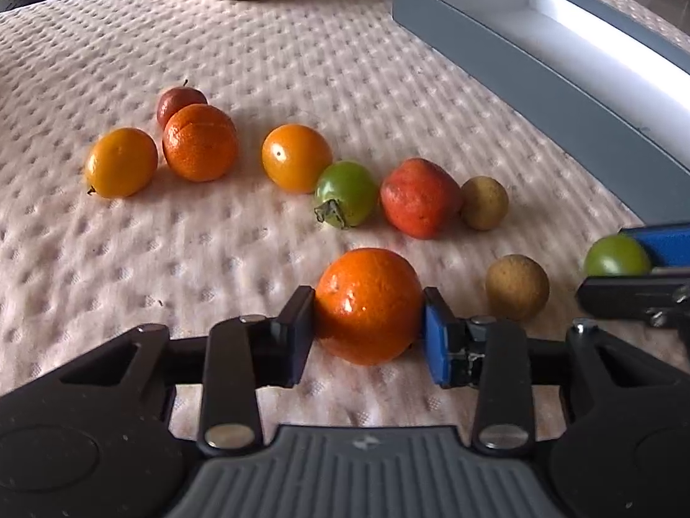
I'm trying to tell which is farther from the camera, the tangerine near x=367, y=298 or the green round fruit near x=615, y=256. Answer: The green round fruit.
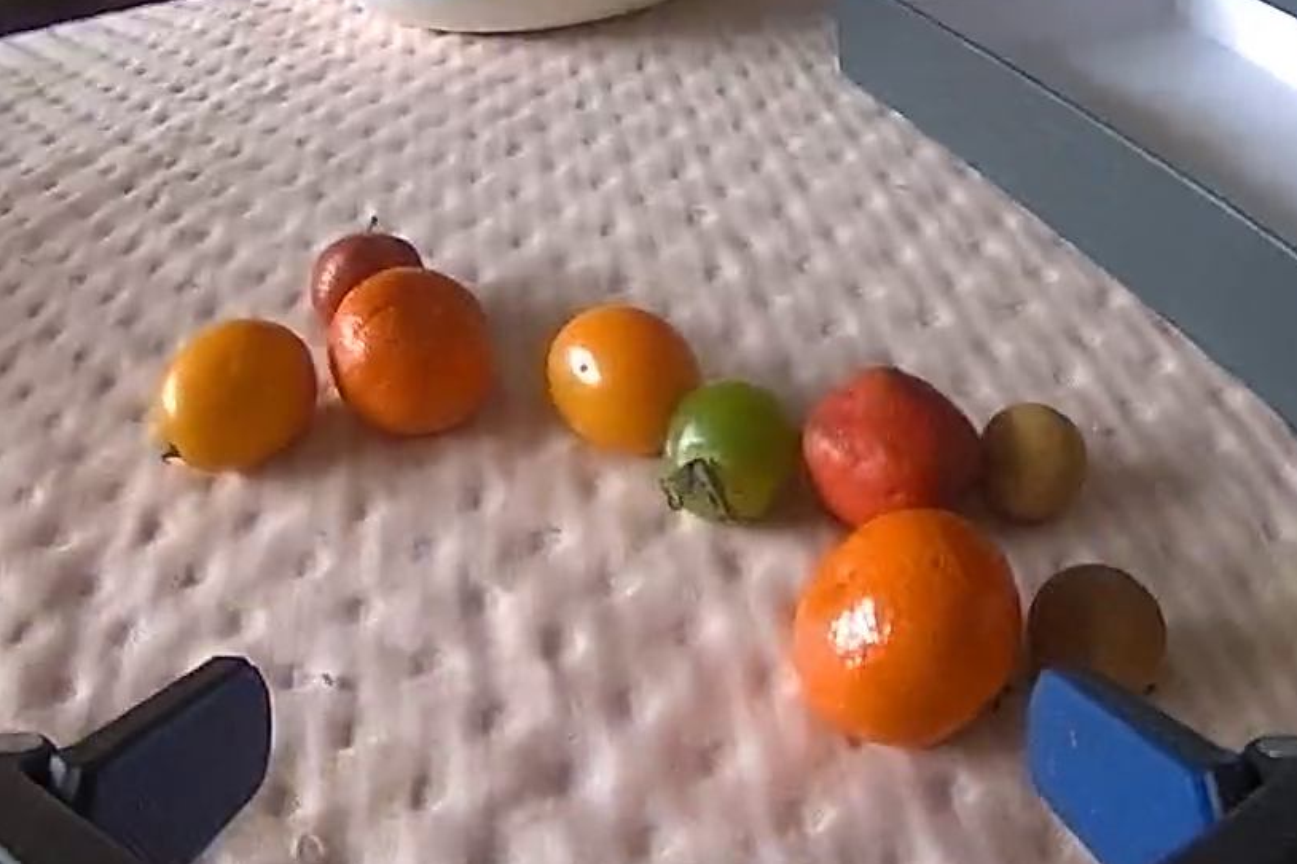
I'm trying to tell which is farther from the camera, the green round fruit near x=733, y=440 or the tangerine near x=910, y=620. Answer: The green round fruit.
